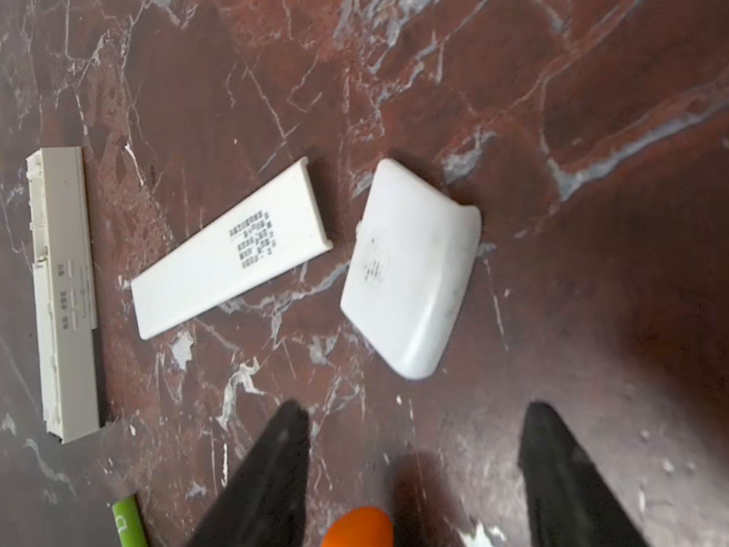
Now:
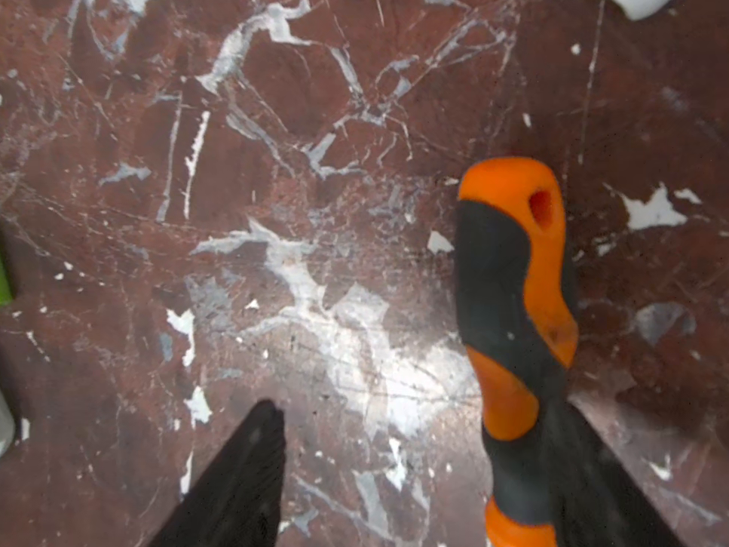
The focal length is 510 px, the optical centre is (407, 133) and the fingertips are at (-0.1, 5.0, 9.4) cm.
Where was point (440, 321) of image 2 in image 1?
out of view
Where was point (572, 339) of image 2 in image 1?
out of view
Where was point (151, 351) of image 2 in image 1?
out of view
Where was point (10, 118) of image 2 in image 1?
[141, 445]
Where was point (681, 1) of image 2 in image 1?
[445, 363]
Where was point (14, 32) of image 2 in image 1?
[134, 383]
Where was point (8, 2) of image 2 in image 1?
[129, 363]
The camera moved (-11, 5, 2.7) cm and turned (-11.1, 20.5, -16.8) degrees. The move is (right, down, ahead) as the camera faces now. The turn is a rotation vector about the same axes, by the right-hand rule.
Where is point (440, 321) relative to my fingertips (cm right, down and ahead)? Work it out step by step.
Match in image 1: out of view, so can't triangulate
Estimated depth: about 13.1 cm
Right of the camera: about 0.9 cm
Down from the camera: about 4.5 cm
From the fingertips = (right, down, depth) - fingertips = (0.9, 4.5, 13.1) - (-0.1, 5.0, 9.4) = (1.0, -0.5, 3.7) cm
Is that point where the fingertips would close? no
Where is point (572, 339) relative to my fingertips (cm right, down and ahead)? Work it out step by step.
Match in image 1: out of view, so can't triangulate
Estimated depth: about 10.9 cm
Right of the camera: about 3.5 cm
Down from the camera: about 4.1 cm
From the fingertips = (right, down, depth) - fingertips = (3.5, 4.1, 10.9) - (-0.1, 5.0, 9.4) = (3.6, -0.9, 1.5) cm
Is that point where the fingertips would close? no
